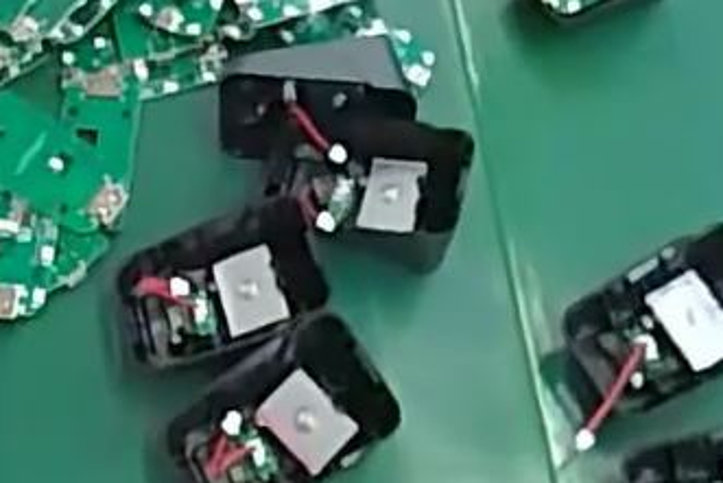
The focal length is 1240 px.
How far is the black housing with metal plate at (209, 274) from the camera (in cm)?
40.7
